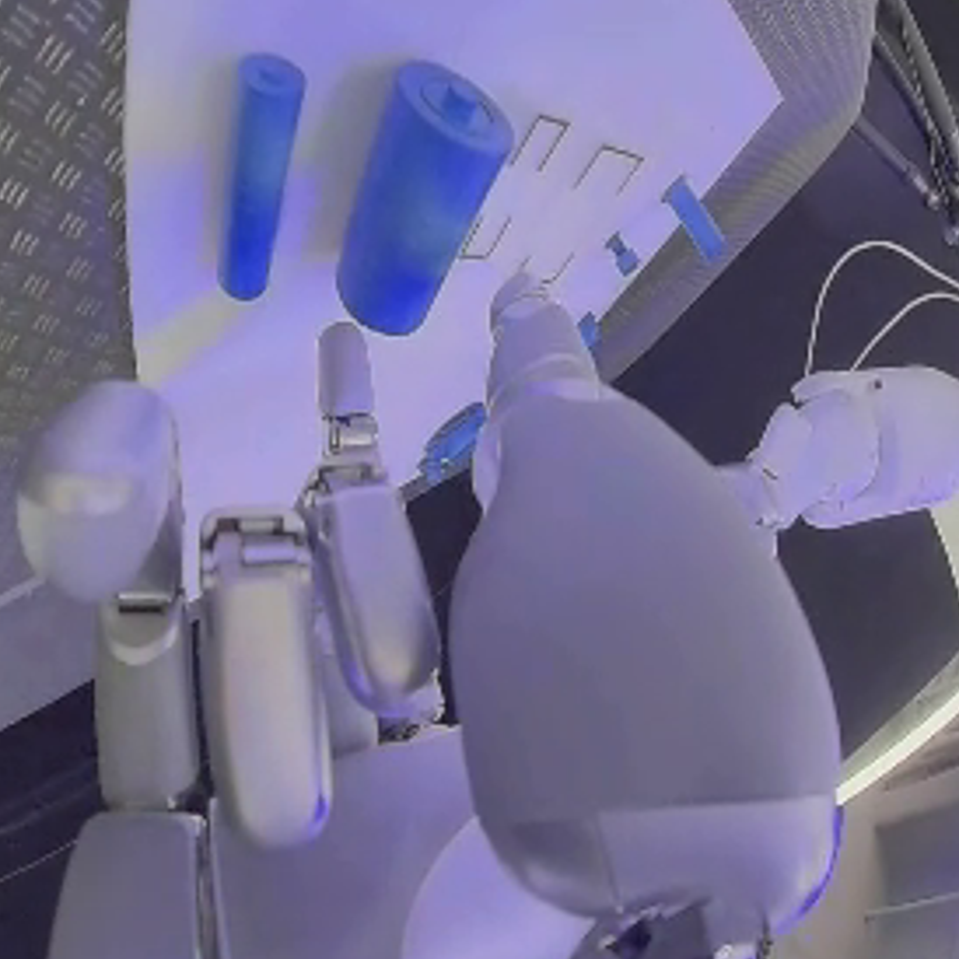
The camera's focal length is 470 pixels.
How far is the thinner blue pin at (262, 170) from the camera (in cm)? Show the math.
Physical span: about 5.0 cm
Endpoints: (250, 300), (273, 56)
Span in pixels = sqrt((273 - 250)^2 + (300 - 56)^2) = 245 px
Depth = focal length * physical span / span in pixels = 470 * 5.0 / 245 = 9.6 cm
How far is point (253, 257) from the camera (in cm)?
10.4
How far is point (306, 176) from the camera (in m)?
0.11
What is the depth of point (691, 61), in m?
0.17
